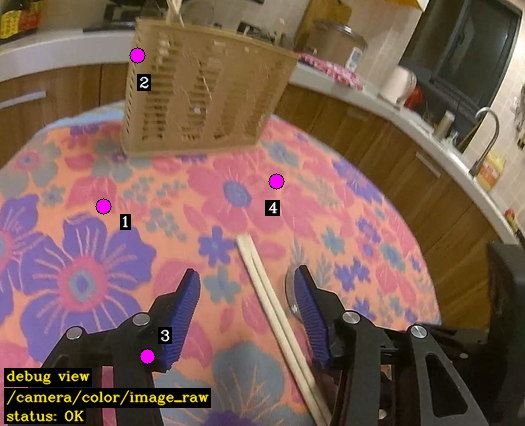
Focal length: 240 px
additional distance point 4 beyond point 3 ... 23.2 cm.
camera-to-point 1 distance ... 16.8 cm.
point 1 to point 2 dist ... 13.7 cm.
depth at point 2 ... 15.0 cm.
